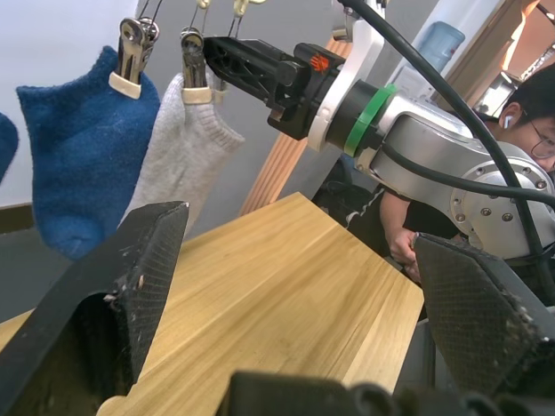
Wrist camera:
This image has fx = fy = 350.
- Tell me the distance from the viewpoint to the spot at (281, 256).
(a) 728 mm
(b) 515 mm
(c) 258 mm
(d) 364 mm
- (b)
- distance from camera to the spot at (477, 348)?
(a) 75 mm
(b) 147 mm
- (a)
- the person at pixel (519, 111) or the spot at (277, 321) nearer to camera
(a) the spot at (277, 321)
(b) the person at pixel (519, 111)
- (a)
